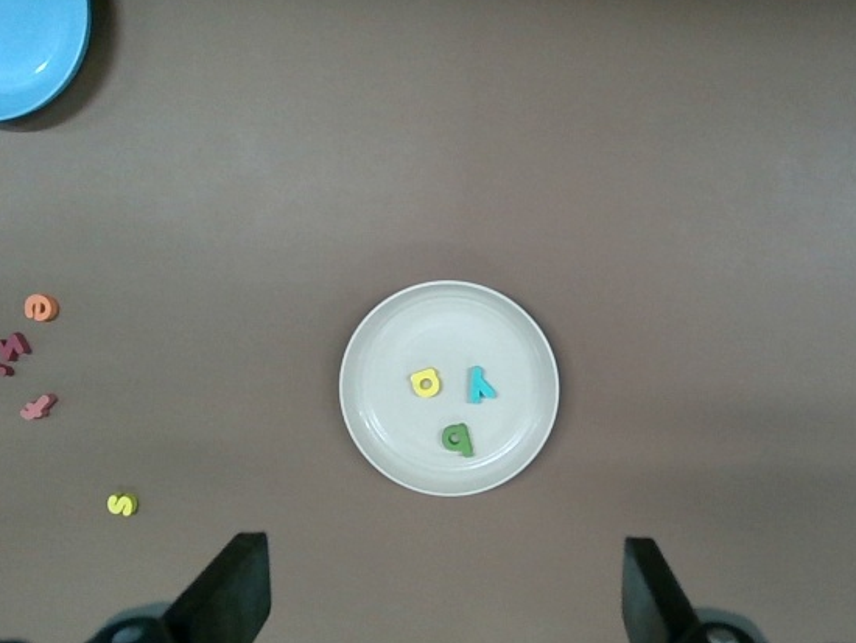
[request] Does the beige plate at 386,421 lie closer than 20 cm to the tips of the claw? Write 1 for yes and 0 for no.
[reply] 0
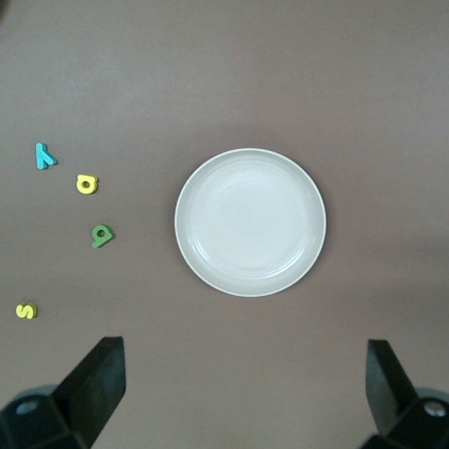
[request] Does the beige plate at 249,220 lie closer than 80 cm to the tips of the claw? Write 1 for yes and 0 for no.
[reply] 1
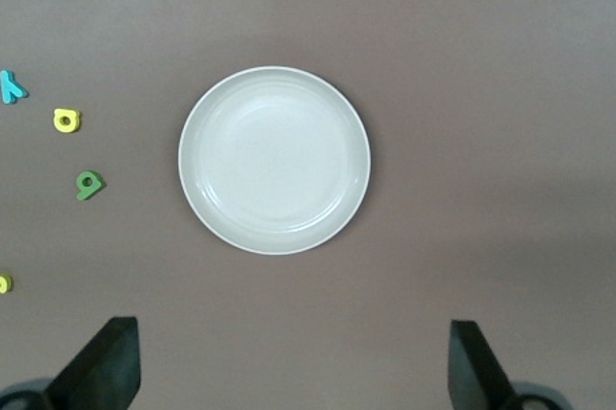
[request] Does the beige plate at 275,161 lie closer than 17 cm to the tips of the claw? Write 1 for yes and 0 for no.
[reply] 0
